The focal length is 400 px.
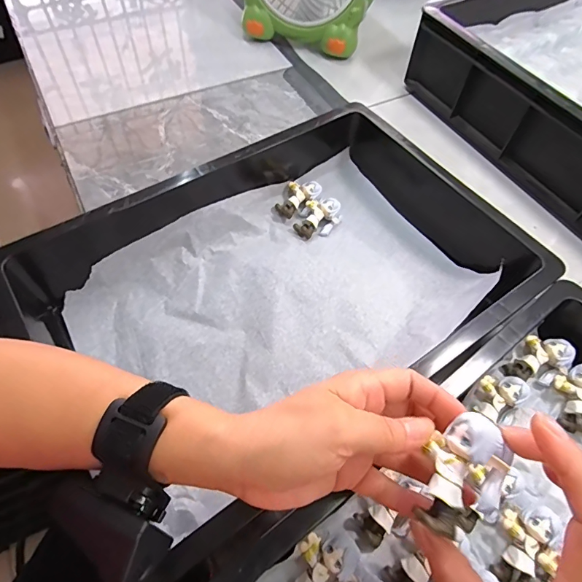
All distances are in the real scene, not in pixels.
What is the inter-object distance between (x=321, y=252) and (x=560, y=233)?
0.324 m

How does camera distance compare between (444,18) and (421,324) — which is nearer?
(421,324)

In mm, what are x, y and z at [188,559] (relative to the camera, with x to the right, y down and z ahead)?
(-63, 166, 251)

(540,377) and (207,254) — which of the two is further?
(207,254)

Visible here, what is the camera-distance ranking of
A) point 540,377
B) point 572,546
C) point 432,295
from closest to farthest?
point 572,546 → point 540,377 → point 432,295

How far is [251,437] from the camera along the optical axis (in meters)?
0.202

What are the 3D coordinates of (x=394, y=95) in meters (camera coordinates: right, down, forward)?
(0.175, -0.330, 0.682)

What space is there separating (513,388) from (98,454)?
32.9 cm

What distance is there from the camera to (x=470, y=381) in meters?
0.319

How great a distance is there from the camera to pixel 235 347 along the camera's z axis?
0.418m

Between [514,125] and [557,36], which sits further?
[557,36]

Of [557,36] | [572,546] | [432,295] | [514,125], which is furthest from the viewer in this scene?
[557,36]

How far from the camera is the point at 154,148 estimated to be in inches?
23.85

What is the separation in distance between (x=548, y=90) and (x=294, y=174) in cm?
31.3

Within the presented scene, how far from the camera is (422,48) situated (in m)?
0.613

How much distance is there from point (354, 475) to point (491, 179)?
50.8cm

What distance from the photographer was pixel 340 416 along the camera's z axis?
0.656 ft

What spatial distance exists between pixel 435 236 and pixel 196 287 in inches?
13.29

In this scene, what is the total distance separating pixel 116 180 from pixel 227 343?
0.309 metres

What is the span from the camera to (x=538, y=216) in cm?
54.7

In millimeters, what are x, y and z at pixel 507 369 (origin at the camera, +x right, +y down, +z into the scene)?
(204, 74, 382)

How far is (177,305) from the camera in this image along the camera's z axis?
44.2 centimetres

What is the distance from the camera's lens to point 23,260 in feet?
1.261
